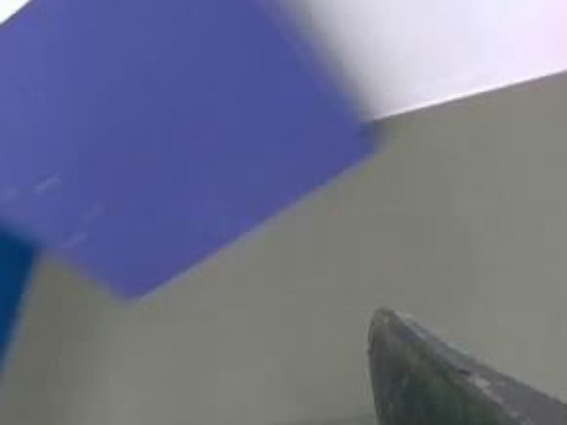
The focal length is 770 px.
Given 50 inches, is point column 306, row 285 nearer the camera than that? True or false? true
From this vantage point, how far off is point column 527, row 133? approx. 634 millimetres
